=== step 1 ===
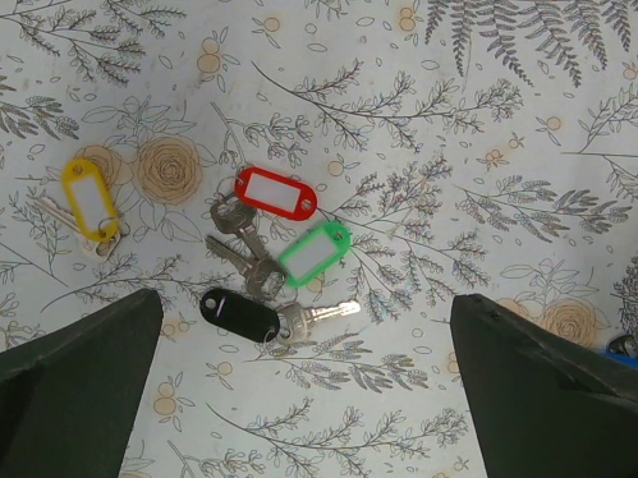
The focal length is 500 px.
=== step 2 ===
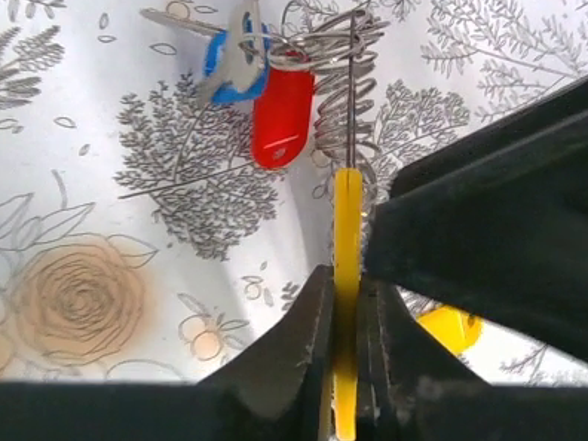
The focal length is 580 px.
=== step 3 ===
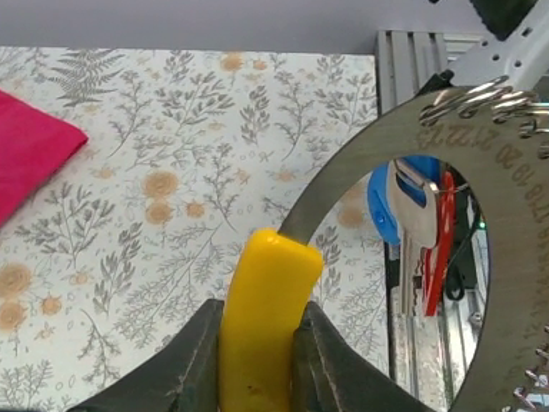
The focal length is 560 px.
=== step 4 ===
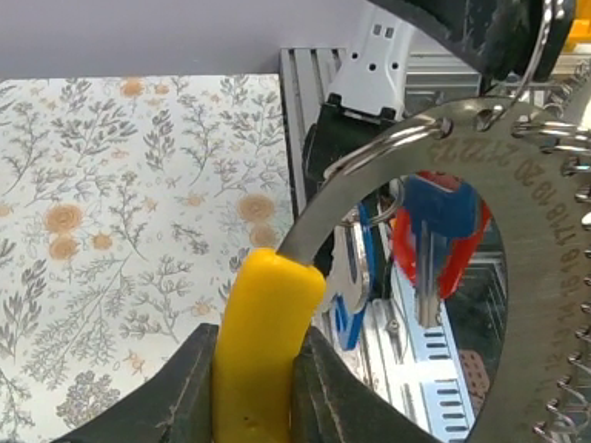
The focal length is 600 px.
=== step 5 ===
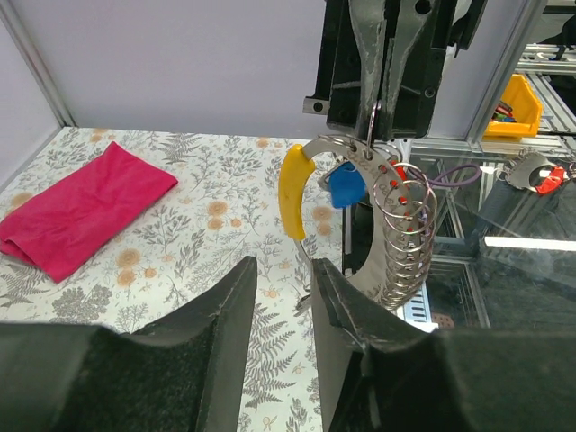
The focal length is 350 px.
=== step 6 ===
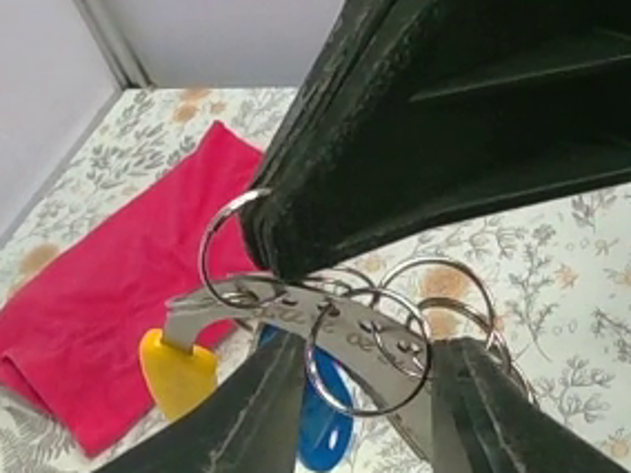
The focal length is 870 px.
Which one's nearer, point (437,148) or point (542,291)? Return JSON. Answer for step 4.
{"estimate": "point (437,148)"}
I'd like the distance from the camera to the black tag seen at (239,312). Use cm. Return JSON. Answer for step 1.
{"estimate_cm": 28.9}
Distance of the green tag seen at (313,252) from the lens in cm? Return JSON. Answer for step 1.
{"estimate_cm": 29.1}
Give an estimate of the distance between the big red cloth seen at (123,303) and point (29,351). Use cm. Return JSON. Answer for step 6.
{"estimate_cm": 8.1}
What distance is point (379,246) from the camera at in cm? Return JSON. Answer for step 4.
{"estimate_cm": 60.2}
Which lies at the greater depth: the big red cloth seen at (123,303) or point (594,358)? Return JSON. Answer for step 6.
{"estimate": "big red cloth seen at (123,303)"}
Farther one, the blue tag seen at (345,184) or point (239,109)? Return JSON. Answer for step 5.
{"estimate": "point (239,109)"}
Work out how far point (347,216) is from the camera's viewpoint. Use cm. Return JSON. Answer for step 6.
{"estimate_cm": 14.9}
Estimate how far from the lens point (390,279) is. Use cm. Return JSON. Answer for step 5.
{"estimate_cm": 15.6}
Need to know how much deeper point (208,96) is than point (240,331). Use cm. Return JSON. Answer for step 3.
{"estimate_cm": 59.8}
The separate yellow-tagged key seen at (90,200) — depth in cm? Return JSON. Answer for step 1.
{"estimate_cm": 28.0}
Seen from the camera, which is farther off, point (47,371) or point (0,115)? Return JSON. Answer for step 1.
{"estimate": "point (0,115)"}
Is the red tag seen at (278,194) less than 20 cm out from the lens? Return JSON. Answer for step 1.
{"estimate": false}
